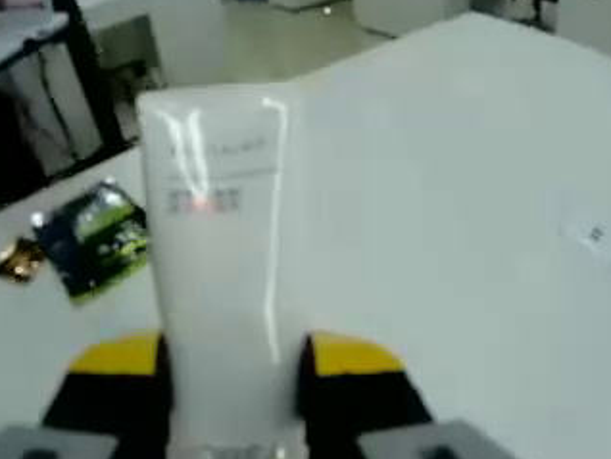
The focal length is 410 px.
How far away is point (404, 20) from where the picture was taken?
7.765 feet

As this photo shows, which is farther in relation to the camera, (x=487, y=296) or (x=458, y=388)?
(x=487, y=296)

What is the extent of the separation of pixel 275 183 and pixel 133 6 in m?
1.818

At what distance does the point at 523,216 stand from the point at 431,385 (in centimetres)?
19.7

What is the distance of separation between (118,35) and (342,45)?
4.894ft

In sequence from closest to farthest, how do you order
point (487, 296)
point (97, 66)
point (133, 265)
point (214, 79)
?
point (487, 296) < point (133, 265) < point (97, 66) < point (214, 79)

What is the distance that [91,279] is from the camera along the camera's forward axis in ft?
1.086

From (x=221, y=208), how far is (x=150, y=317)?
9.06 inches

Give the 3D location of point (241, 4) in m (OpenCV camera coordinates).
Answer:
(-0.609, -2.285, 3.610)

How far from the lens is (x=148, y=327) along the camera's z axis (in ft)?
0.986

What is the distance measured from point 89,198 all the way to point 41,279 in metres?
0.121

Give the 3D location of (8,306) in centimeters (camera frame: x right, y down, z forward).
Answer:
(-27.7, 8.9, 30.7)

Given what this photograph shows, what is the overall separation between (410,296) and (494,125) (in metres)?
0.288

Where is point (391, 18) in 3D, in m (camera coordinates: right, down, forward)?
(0.635, -1.406, 2.445)

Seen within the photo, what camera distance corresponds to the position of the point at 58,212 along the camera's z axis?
0.398 metres

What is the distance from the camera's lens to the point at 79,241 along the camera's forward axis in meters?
0.366

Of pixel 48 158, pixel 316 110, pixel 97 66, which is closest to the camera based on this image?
pixel 316 110

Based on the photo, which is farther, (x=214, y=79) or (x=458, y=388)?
(x=214, y=79)

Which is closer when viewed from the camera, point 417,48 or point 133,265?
point 133,265

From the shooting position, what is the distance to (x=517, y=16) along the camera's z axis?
2697 mm

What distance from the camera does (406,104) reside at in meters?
0.521

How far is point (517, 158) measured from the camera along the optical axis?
419 mm

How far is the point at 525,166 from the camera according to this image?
0.407 m
